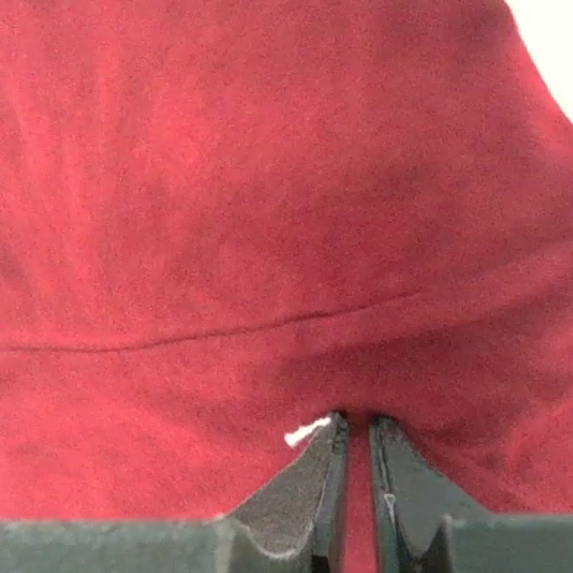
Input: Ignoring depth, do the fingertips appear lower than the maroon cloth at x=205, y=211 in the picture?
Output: Yes.
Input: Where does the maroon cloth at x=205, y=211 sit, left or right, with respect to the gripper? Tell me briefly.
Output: Hmm, left.
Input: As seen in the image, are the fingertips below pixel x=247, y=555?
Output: No.
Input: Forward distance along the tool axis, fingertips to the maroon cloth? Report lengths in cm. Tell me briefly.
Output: That'd be 3.1 cm.
